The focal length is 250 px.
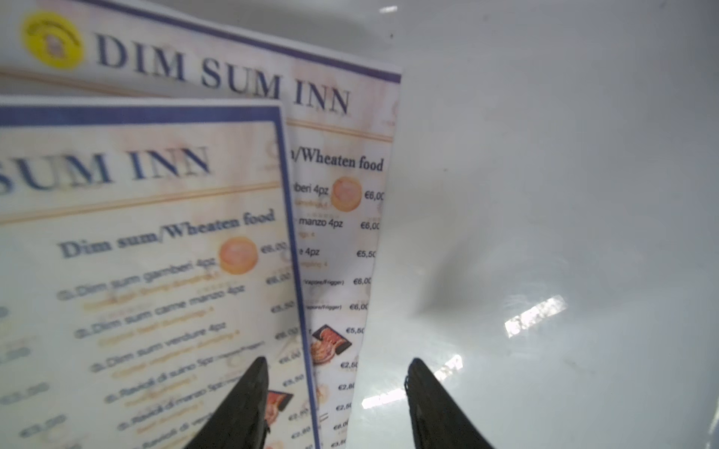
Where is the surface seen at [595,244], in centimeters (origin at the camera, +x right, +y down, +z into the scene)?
(8.4, 0.6, 8.4)

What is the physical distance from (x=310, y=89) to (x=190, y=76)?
0.036 m

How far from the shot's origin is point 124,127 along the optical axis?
0.072 m

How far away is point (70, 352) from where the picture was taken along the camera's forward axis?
0.268 ft

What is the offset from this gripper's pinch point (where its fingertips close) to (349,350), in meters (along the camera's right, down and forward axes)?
(0.001, 0.007, 0.030)

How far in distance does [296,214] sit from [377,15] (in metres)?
0.070

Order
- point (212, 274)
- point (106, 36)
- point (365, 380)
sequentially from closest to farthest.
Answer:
point (106, 36) < point (212, 274) < point (365, 380)

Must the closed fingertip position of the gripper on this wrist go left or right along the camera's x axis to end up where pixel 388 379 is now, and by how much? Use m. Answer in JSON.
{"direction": "right", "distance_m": 0.021}

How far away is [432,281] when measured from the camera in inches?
4.20

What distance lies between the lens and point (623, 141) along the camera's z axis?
77mm

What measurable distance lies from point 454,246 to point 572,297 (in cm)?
4.3

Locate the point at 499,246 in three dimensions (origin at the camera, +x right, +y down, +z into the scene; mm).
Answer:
(58, 7, 94)

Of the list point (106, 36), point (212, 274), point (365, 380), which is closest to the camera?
point (106, 36)

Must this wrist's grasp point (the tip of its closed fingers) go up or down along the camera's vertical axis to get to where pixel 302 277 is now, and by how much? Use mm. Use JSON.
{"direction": "up", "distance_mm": 30}

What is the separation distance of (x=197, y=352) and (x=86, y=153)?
73 mm

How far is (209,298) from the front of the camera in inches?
3.76

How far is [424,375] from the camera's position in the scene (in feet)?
0.262

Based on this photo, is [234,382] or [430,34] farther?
[234,382]

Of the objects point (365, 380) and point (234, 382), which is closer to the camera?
point (234, 382)

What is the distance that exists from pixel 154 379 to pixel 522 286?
0.143m

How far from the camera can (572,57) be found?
0.076 metres

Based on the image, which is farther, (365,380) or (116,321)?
(365,380)

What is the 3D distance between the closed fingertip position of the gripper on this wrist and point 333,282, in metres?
0.033

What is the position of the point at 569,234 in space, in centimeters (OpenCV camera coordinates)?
(7.7, 0.3, 8.6)

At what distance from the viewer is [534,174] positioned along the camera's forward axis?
86 mm

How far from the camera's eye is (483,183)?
0.091m

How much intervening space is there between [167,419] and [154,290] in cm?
5.4
